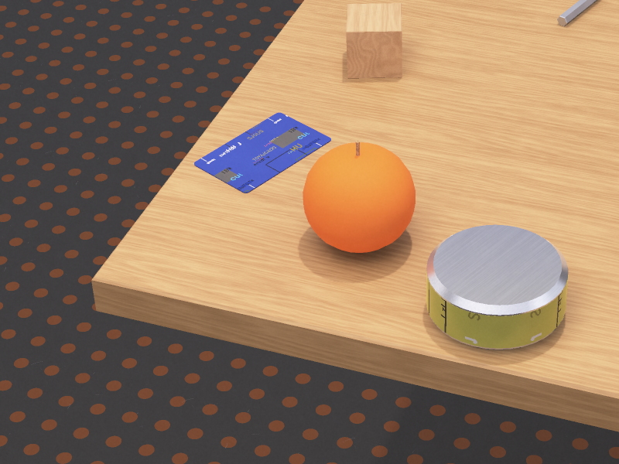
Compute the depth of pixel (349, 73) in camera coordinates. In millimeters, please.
Roughly 1197 mm.
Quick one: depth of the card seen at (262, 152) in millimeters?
Roughly 1127 mm.
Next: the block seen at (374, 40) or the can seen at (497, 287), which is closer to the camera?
The can.
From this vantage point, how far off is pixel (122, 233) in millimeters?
Roughly 2614 mm.
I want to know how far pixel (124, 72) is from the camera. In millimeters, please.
Roughly 3005 mm.
